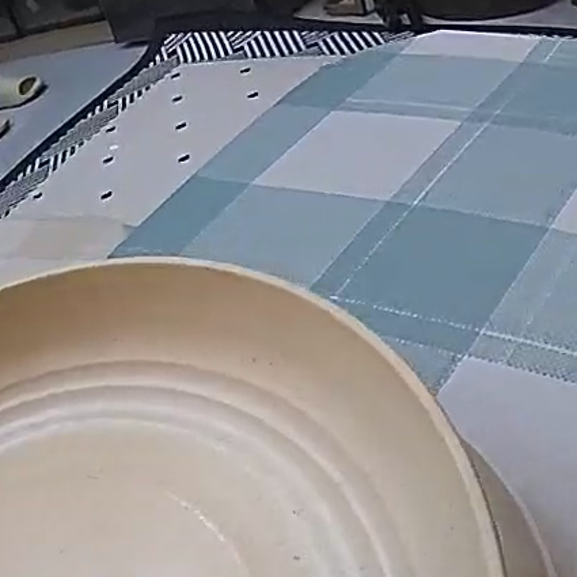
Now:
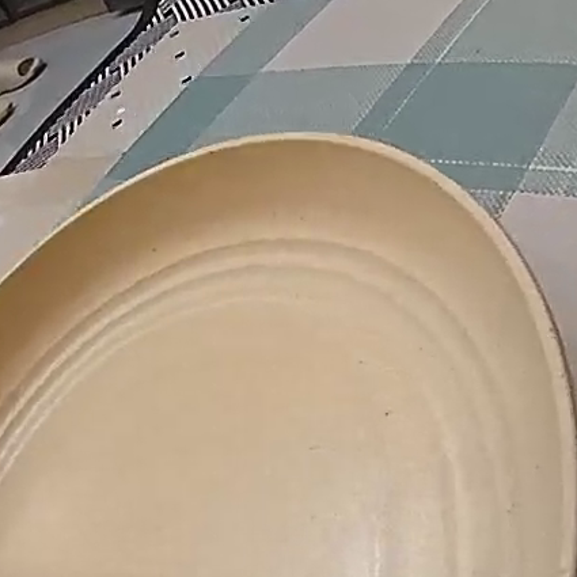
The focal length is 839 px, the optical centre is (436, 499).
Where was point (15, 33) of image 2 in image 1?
[22, 47]
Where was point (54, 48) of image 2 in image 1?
[58, 70]
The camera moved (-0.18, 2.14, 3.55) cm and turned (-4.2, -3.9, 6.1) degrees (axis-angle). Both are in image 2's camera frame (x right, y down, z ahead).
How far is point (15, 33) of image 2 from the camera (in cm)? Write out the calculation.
Same point in image 1: (22, 47)
Lens distortion: too large to triangulate
Depth ≈ 227.2 cm
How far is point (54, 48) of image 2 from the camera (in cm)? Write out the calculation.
Same point in image 1: (58, 70)
Lens distortion: too large to triangulate
Depth ≈ 202.4 cm
